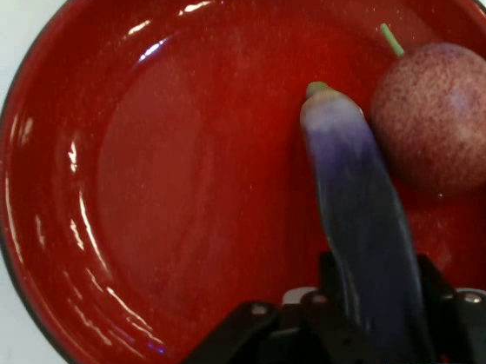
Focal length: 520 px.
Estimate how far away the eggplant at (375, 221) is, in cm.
18.0
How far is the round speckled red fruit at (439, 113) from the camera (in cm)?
21.9
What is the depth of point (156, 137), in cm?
26.5
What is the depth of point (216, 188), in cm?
25.8
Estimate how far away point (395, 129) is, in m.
0.22
